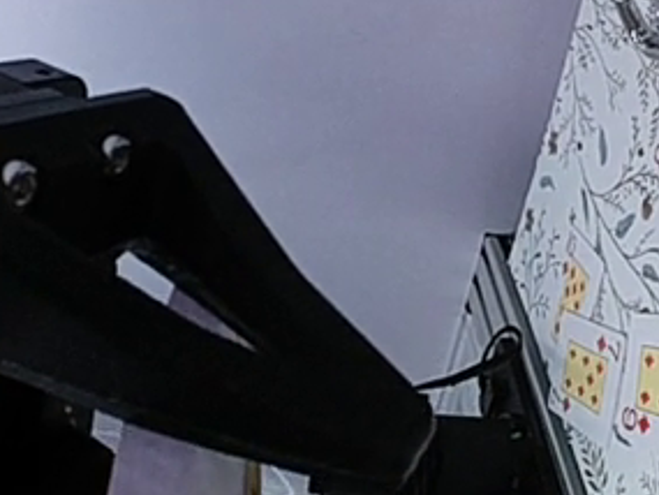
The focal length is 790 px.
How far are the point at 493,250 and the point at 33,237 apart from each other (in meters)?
0.575

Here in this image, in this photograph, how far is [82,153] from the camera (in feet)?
0.371

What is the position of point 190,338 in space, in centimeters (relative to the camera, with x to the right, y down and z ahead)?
(-1.7, 1.1, 9.3)

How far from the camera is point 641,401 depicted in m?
0.363

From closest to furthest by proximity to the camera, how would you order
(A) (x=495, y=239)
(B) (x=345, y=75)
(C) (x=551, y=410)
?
1. (C) (x=551, y=410)
2. (B) (x=345, y=75)
3. (A) (x=495, y=239)

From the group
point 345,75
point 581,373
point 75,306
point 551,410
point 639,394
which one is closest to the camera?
point 75,306

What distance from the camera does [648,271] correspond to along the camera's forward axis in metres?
0.376

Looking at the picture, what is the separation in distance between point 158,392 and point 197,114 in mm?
532

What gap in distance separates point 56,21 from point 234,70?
141 millimetres

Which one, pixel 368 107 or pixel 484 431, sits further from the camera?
pixel 368 107

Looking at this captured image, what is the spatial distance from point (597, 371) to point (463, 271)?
0.280m

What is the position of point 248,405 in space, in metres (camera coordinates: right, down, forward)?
(-0.010, 0.019, 0.092)

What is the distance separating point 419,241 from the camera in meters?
0.673

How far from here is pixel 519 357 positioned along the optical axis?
1.764 feet

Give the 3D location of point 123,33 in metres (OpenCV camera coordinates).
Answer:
(-0.154, -0.160, 0.563)

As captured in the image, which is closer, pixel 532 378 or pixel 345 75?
pixel 532 378

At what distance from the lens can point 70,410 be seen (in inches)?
6.60

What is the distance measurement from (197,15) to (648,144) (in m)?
0.336

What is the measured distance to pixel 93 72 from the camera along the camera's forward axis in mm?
576

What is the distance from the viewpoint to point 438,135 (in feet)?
2.031

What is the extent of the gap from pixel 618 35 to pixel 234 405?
0.408 m

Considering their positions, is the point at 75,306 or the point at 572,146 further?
the point at 572,146

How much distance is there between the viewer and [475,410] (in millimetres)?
613
